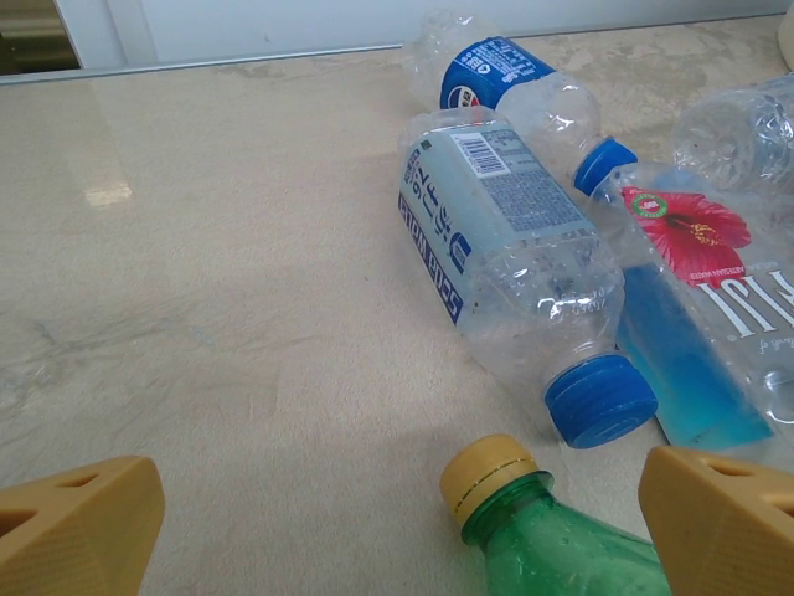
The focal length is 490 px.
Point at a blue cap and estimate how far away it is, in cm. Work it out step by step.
Pixel: (599, 400)
Edges: (554, 423), (643, 378)
Apparent span = √((643 − 554)² + (423 − 378)²) = 100 px
True span ≈ 3.2 cm
Depth = focal length × true span / apparent span = 490 × 3.2 / 100 = 15.7 cm
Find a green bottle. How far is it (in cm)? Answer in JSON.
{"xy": [544, 549], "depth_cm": 12.3}
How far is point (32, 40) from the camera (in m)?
0.399
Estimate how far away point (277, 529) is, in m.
0.154
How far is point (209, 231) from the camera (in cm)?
24.4
